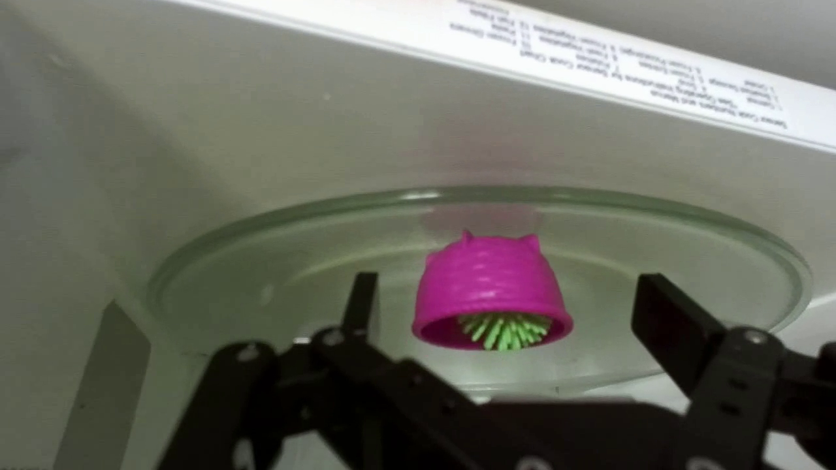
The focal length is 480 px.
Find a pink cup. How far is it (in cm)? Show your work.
Position in the image: (490, 277)
Opposite edges: (418, 287), (561, 295)
Apparent span = √((561 - 418)² + (295 - 287)²) = 143 px
True span ≈ 5.4 cm
Depth = focal length × true span / apparent span = 480 × 5.4 / 143 = 18.1 cm
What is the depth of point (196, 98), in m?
0.150
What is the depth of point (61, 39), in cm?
13.1
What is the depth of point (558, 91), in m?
0.147
